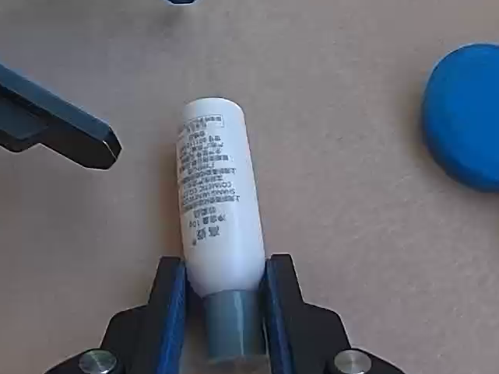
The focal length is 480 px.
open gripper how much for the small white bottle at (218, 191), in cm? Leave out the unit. 2.2
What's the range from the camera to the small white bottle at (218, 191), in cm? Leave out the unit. 13.2
